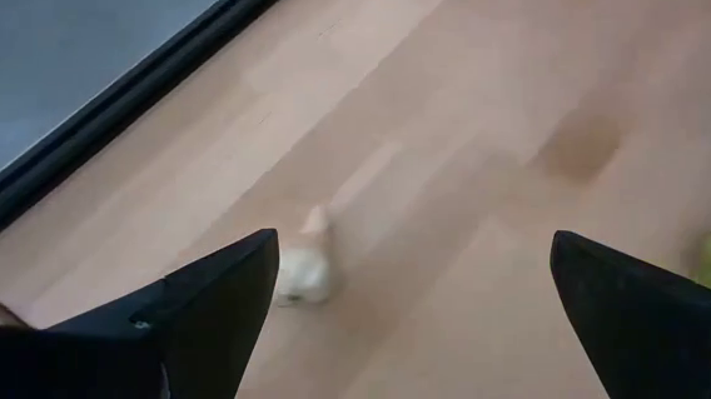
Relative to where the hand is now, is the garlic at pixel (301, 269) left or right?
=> left
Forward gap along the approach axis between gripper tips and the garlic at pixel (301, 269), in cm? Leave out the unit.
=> 11.0
